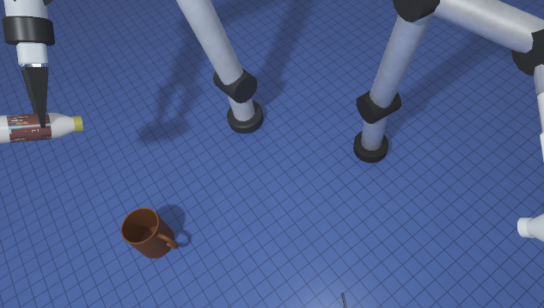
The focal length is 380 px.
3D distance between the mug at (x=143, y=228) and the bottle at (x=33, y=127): 37.3 centimeters
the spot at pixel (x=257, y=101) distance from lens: 114.5 centimeters
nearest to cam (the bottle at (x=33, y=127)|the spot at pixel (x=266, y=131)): the bottle at (x=33, y=127)
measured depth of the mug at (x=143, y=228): 94.3 centimeters
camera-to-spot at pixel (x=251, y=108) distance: 104.4 centimeters
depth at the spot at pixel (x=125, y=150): 110.5 centimeters
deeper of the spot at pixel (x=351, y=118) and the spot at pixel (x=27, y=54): the spot at pixel (x=351, y=118)
